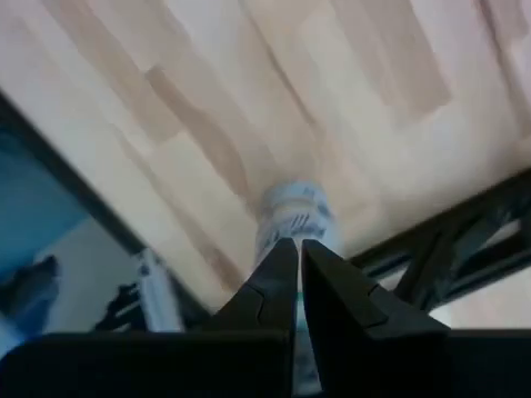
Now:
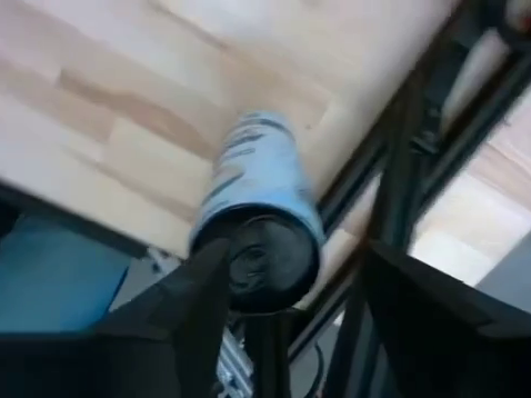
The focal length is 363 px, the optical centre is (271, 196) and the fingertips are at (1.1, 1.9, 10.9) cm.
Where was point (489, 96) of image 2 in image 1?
[495, 259]
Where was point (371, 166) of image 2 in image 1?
[396, 263]
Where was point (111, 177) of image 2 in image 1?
[145, 175]
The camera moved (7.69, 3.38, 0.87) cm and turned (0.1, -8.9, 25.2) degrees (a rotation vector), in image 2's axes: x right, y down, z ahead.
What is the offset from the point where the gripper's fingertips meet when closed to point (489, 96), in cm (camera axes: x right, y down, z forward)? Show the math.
Match in image 1: (495, 259)
Lens distortion: small
Without the rotation = (495, 259) rotated by (-0.1, 8.9, -25.2) degrees = (587, 140)
Disparity in x = 587 - 489 = 98 px
Pixels from centre = 587 - 271 = 316 px
Depth = (focal length * move right - pixels from centre * move ahead) / disparity = (363 * 7.69 - 316 * 0.87) / 98 = (2791.47 - 274.92) / 98 = 2516.55 / 98 = 25.7 cm
Right of the camera ~ 15.6 cm
Down from the camera ~ -7.2 cm
Offset = (right, down, depth) - fingertips = (15.6, -7.2, 25.7) - (1.1, 1.9, 10.9) = (14.5, -9.1, 14.8) cm
Between the fingers? no
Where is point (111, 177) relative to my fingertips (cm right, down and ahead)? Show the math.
Match in image 1: (145, 175)
Lens distortion: small
Without the rotation = (145, 175) rotated by (-0.1, 8.9, -25.2) degrees = (207, 218)
Disparity in x = 207 - 111 = 96 px
Pixels from centre = 207 - 271 = -64 px
Depth = (focal length * move right - pixels from centre * move ahead) / disparity = (363 * 7.69 - (-64) * 0.87) / 96 = (2791.47 - (-55.68)) / 96 = 2847.15 / 96 = 29.7 cm
Right of the camera = (x - centre x) * depth / focal length = (111 - 271) * 29.7 / 363 = -13.1 cm
Down from the camera = (y - centre y) * depth / focal length = (177 - 196) * 29.7 / 363 = -1.6 cm
Offset = (right, down, depth) - fingertips = (-13.1, -1.6, 29.7) - (1.1, 1.9, 10.9) = (-14.2, -3.5, 18.8) cm
Between the fingers? no
